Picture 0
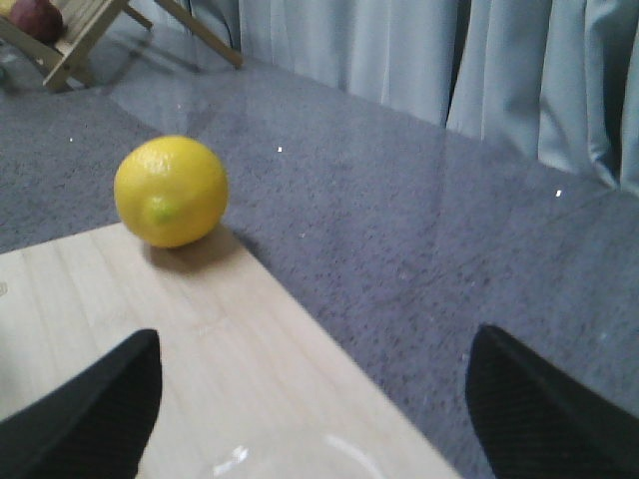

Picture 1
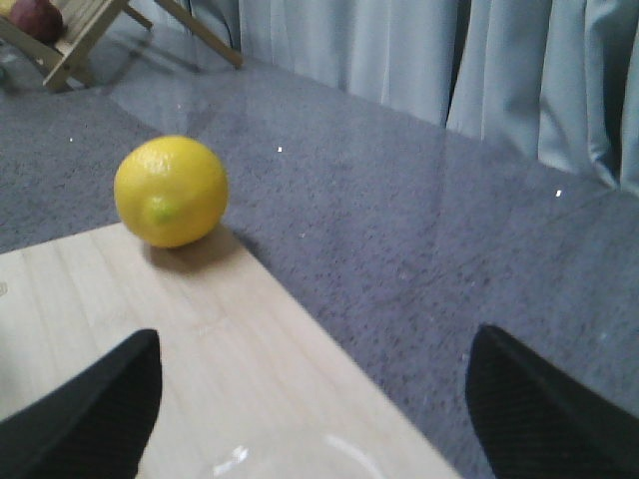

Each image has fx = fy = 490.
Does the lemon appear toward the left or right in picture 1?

left

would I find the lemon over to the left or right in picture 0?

left

